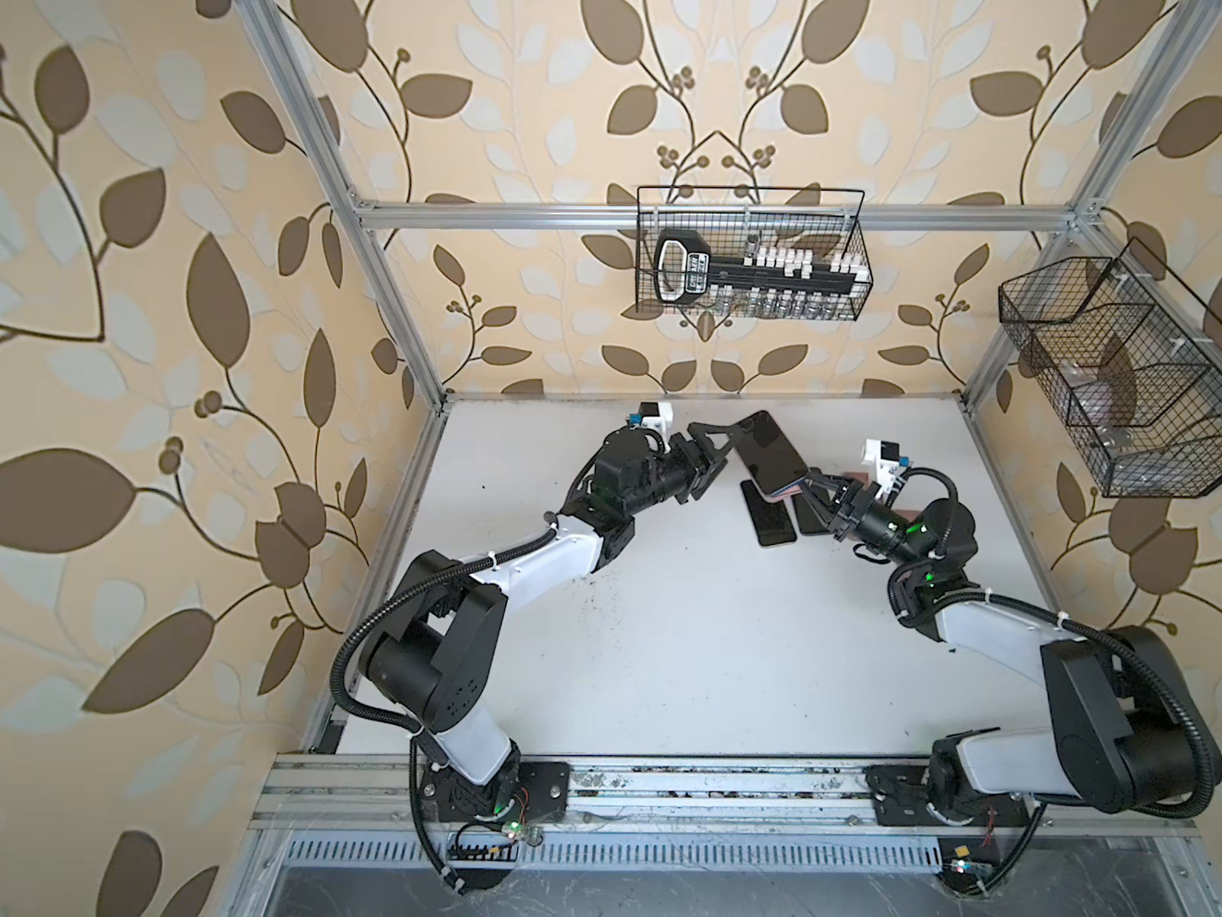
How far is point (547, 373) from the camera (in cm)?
122.1
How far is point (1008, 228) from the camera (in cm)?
97.4
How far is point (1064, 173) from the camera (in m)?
0.888
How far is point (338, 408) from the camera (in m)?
0.912
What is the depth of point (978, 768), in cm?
62.2
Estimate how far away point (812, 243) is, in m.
0.954
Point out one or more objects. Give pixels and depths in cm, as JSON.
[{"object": "aluminium frame", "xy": [750, 809], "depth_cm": 74.4}, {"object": "socket set on black rail", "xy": [768, 277], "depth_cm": 83.8}]
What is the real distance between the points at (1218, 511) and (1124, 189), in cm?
50.2
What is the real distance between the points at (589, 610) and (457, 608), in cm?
43.8
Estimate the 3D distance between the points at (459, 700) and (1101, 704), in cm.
51.7
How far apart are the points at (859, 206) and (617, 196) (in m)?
0.390
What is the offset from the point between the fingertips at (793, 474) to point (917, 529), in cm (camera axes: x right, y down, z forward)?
11.3, 6.0, -13.2
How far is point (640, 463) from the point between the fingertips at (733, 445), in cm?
19.4
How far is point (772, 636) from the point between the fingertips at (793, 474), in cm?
28.7
